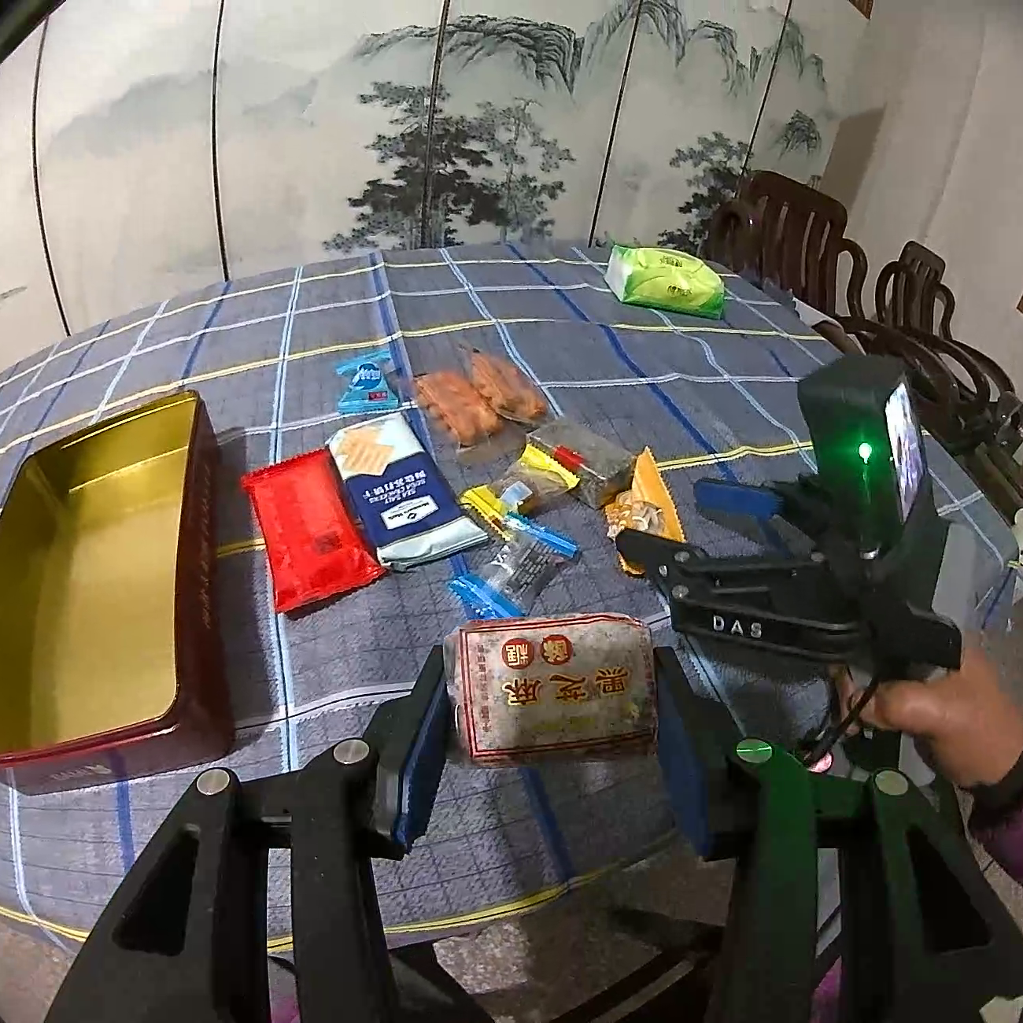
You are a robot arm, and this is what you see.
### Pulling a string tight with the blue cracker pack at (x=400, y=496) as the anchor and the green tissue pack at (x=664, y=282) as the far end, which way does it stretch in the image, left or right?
right

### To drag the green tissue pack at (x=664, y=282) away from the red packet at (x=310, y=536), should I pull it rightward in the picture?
yes

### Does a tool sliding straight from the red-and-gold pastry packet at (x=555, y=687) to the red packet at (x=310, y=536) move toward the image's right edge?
no

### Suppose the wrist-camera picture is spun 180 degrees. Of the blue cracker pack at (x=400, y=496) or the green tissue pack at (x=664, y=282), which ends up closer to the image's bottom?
the green tissue pack

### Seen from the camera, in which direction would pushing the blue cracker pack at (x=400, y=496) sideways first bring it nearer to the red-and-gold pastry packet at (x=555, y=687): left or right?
right

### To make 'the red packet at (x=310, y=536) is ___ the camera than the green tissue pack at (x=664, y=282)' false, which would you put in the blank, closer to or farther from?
farther from

